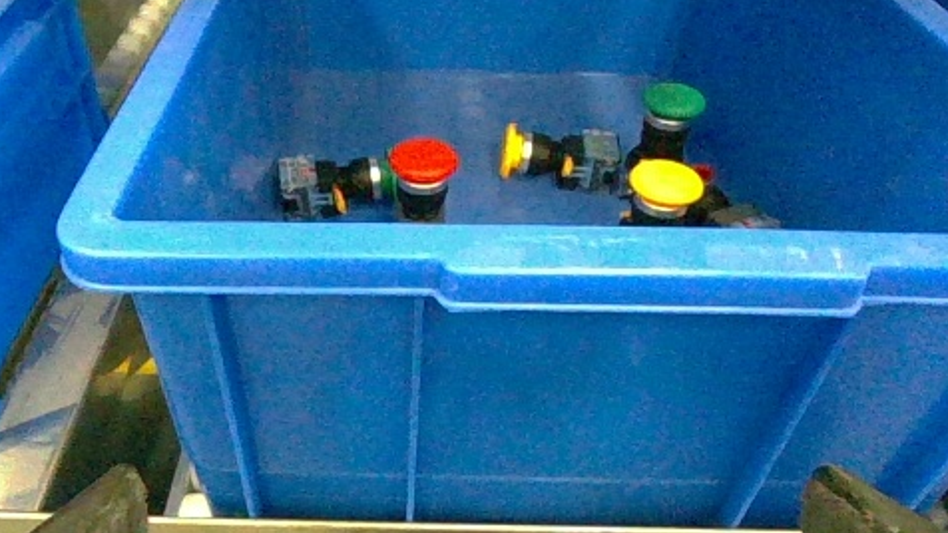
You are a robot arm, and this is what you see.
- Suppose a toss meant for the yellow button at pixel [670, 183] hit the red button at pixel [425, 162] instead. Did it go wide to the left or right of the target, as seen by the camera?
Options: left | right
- left
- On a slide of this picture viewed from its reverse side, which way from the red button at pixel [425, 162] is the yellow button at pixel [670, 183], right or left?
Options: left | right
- left
